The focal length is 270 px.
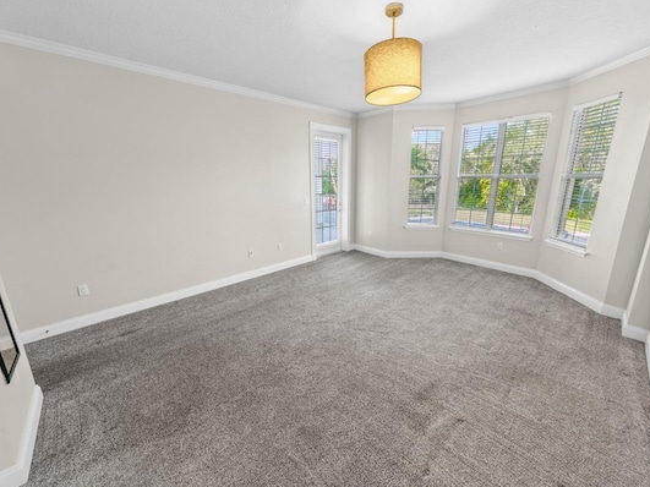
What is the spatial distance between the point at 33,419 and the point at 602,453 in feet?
10.7

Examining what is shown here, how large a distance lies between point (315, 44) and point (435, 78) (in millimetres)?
1617

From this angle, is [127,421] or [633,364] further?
[633,364]

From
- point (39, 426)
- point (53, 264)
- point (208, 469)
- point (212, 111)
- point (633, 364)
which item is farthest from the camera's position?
point (212, 111)

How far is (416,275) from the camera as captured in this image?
4046 millimetres

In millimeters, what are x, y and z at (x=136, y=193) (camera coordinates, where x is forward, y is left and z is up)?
(2927, 1997, 536)

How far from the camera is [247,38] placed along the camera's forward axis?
2.23m

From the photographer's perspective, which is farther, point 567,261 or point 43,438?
point 567,261

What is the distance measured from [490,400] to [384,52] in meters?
2.45

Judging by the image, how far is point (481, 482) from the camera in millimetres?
1345

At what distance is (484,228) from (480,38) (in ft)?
9.51

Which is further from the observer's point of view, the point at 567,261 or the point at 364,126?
the point at 364,126

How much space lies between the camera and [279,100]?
12.6 ft

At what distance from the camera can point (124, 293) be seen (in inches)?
119

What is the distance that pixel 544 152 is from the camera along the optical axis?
11.6 feet

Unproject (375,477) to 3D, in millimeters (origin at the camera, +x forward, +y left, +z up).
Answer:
(1386, -256, -1176)

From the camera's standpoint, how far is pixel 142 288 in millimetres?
3131

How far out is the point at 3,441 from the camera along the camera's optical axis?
4.41 feet

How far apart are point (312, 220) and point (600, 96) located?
3903mm

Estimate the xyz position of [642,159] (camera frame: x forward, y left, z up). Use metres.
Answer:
(2.39, -2.94, 0.78)

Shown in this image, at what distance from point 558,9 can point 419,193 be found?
2997 millimetres

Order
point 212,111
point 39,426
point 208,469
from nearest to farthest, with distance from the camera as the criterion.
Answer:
1. point 208,469
2. point 39,426
3. point 212,111

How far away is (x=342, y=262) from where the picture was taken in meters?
4.77
